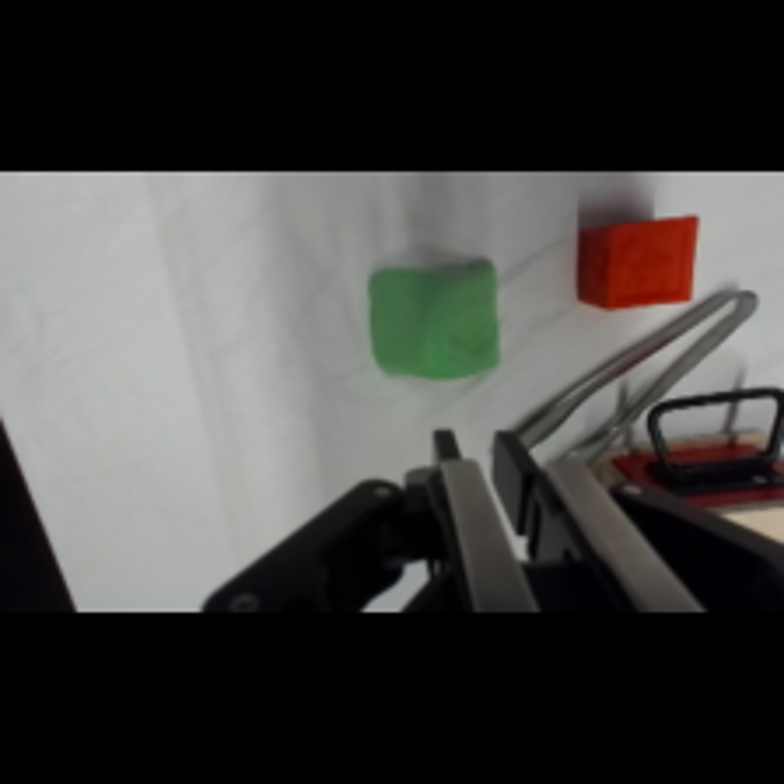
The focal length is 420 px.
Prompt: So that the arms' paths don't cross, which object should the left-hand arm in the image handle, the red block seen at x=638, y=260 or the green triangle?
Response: The green triangle.

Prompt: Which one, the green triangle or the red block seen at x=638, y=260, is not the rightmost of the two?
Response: The green triangle.

